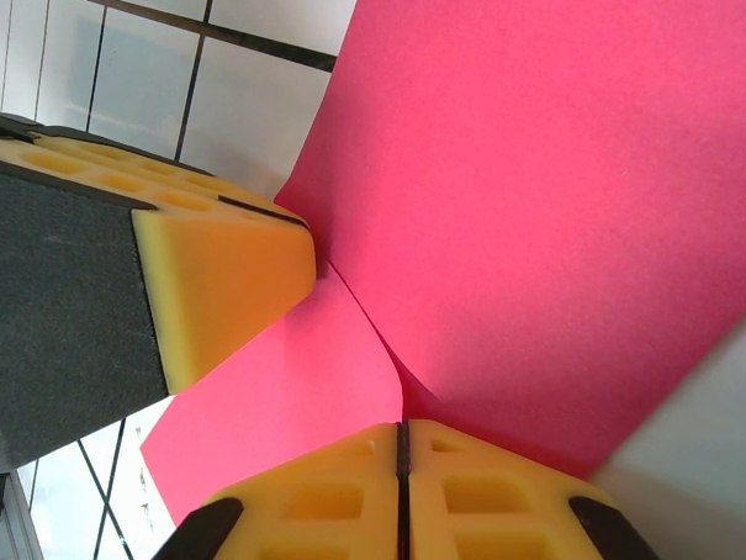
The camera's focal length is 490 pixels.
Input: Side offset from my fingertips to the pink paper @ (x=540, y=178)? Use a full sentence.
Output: The arm's lateral step to align the jaws with the pink paper @ (x=540, y=178) is 0.022 m right.
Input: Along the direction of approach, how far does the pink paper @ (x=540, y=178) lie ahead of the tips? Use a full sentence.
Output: Along the gripper's pointing direction, the pink paper @ (x=540, y=178) lies ahead of the fingertips by 0.011 m.
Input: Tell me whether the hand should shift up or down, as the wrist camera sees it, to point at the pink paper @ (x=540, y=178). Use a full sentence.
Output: In the wrist camera frame, the gripper points at the pink paper @ (x=540, y=178) by going up.
